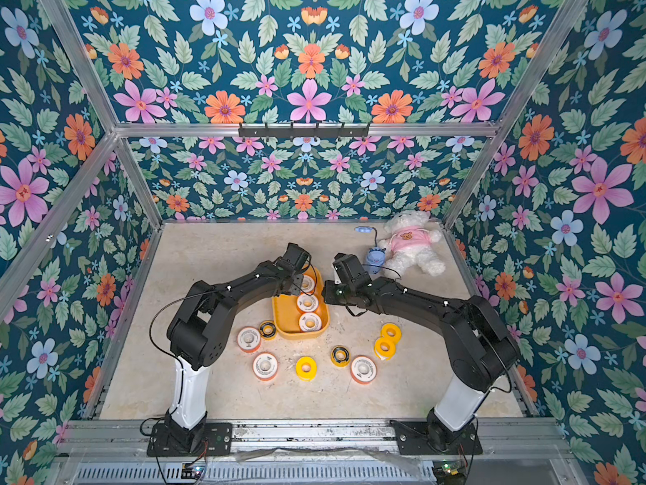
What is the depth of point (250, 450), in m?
0.740
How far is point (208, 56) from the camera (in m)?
0.797
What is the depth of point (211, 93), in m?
0.876
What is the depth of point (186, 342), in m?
0.527
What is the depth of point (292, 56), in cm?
80.2
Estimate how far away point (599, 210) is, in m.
0.672
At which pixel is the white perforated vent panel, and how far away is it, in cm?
(322, 474), 71.2 cm
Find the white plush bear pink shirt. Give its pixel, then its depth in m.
(409, 241), 1.059 m
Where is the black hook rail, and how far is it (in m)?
(265, 132), 0.937 m
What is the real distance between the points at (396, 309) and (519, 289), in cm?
54.3
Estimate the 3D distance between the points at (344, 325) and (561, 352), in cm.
54.5
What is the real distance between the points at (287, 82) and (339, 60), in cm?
14.8
